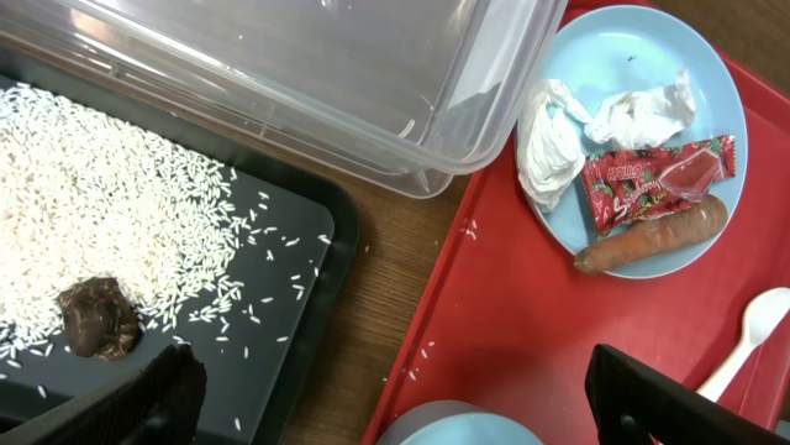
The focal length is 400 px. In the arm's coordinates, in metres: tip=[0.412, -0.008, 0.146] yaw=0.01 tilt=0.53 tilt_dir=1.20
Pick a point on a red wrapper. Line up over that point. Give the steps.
Red wrapper: pixel (654, 179)
Spot straight below the gripper: (343, 292)
Error right in the picture ~ 0.204 m
Error up in the picture ~ 0.071 m
Picture right, in the arm's axes = (cos(yaw), sin(yaw)) = (cos(0.01), sin(0.01)) = (1.000, 0.010)
Picture up, in the arm's axes = (-sin(yaw), cos(yaw)) = (-0.010, 1.000)
Move = error right * picture right + error up * picture up = 0.204 * (1.000, 0.010) + 0.071 * (-0.010, 1.000) = (0.203, 0.073) m
Goal = tip + move = (0.412, -0.008) + (0.203, 0.073) = (0.615, 0.065) m
Distance to move = sqrt(0.203**2 + 0.073**2) = 0.216 m
Lined up before the move (within 0.02 m)? 0.216 >= 0.02, so no
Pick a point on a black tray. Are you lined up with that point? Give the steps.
Black tray: pixel (303, 315)
Spot straight below the gripper: (343, 292)
Error right in the picture ~ -0.021 m
Error up in the picture ~ -0.017 m
Picture right, in the arm's axes = (cos(yaw), sin(yaw)) = (cos(0.01), sin(0.01)) = (1.000, 0.010)
Picture up, in the arm's axes = (-sin(yaw), cos(yaw)) = (-0.010, 1.000)
Move = error right * picture right + error up * picture up = -0.021 * (1.000, 0.010) + (-0.017) * (-0.010, 1.000) = (-0.021, -0.017) m
Goal = tip + move = (0.412, -0.008) + (-0.021, -0.017) = (0.391, -0.025) m
Distance to move = sqrt((-0.021)**2 + (-0.017)**2) = 0.027 m
Lined up (within 0.02 m)? 0.027 >= 0.02, so no
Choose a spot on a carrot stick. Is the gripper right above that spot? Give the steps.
Carrot stick: pixel (654, 235)
Spot straight below the gripper: (343, 292)
Error right in the picture ~ 0.195 m
Error up in the picture ~ 0.034 m
Picture right, in the arm's axes = (cos(yaw), sin(yaw)) = (cos(0.01), sin(0.01)) = (1.000, 0.010)
Picture up, in the arm's axes = (-sin(yaw), cos(yaw)) = (-0.010, 1.000)
Move = error right * picture right + error up * picture up = 0.195 * (1.000, 0.010) + 0.034 * (-0.010, 1.000) = (0.195, 0.036) m
Goal = tip + move = (0.412, -0.008) + (0.195, 0.036) = (0.607, 0.028) m
Distance to move = sqrt(0.195**2 + 0.036**2) = 0.198 m
Lined up (within 0.02 m)? 0.198 >= 0.02, so no
